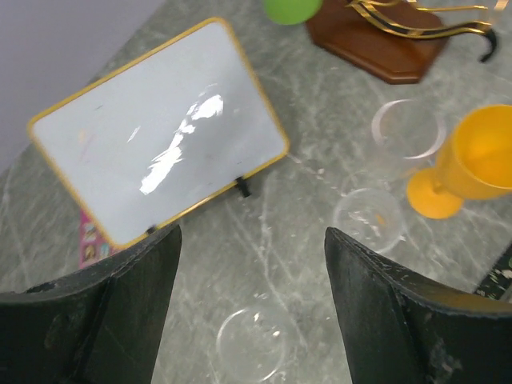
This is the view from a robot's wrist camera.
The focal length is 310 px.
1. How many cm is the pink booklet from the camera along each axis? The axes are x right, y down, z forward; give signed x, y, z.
(-25.4, 8.6, 49.3)
